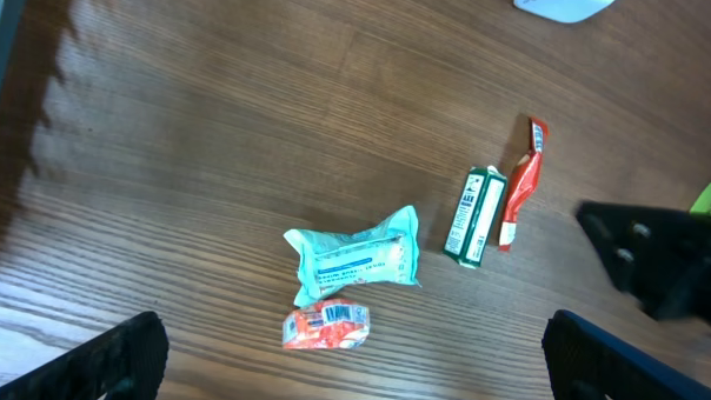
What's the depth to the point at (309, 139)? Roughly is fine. Approximately 14 inches.
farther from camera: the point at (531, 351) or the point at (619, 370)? The point at (531, 351), by depth.
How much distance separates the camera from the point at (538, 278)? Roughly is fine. Approximately 17 inches.
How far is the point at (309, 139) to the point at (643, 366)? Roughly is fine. That's roughly 12 inches.
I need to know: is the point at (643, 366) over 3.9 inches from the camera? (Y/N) N.
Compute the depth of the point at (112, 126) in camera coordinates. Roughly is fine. 12 inches from the camera.
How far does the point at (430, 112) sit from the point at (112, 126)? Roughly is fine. About 11 inches apart.
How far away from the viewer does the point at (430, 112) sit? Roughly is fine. It's about 15 inches away.
